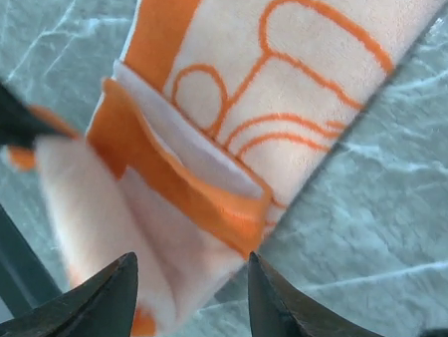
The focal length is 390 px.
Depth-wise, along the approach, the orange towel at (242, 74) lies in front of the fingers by 0.150 metres.
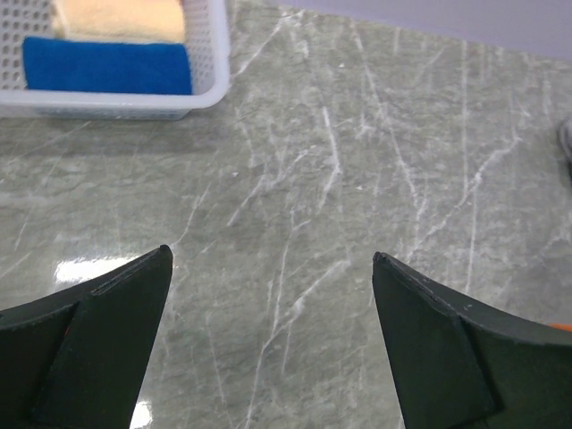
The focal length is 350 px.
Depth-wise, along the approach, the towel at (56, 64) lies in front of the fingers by 0.239 metres.
